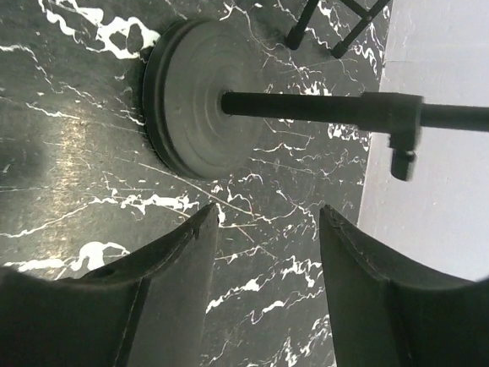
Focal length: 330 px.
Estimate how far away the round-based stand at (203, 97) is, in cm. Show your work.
Real span ≈ 10.6 cm
Edge pixels: (203, 20), (203, 178)
Span in the image = 178 − 20 = 158 px
Distance = focal length × real span ÷ span in the image = 330 × 10.6 ÷ 158 = 22.1 cm
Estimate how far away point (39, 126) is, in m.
0.16
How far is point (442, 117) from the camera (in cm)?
16.2
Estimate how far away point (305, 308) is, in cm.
47.0
